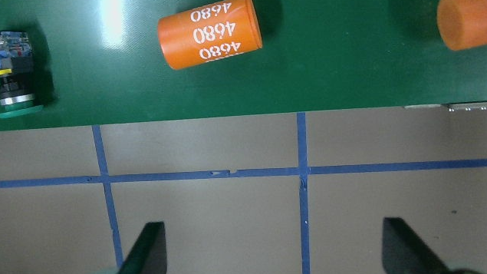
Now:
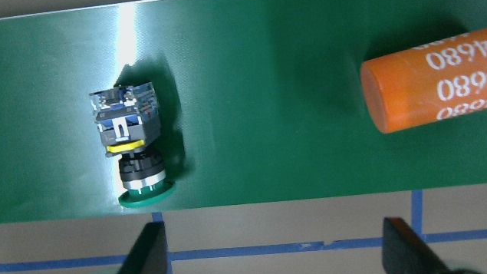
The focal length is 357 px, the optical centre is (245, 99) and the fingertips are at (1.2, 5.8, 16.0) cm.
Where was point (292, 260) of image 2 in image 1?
[206, 185]
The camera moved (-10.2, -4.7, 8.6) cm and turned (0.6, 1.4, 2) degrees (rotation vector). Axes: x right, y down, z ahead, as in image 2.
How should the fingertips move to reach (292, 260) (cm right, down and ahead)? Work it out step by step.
In image 1: (206, 185)
Lens distortion: small
With the camera's turn undone = (206, 185) rotated by (-0.6, -1.4, -2) degrees = (200, 191)
Parallax in x = 200 − 292 = -92 px
Pixels from centre = 200 − 245 = -45 px
Depth = (focal length × move right − pixels from centre × move ahead) / parallax = (357 × (-10.2) − (-45) × 8.6) / (-92) = (-3641.4 − (-387)) / (-92) = -3254.4 / (-92) = 35.4 cm
Right of the camera = (x − centre x) × depth / focal length = (292 − 245) × 35.4 / 357 = 4.7 cm
Down from the camera = (y − centre y) × depth / focal length = (260 − 99) × 35.4 / 357 = 16.0 cm
Offset = (right, down, depth) − fingertips = (4.7, 16.0, 35.4) − (1.2, 5.8, 16.0) = (3.5, 10.2, 19.4) cm
Between the fingers? no
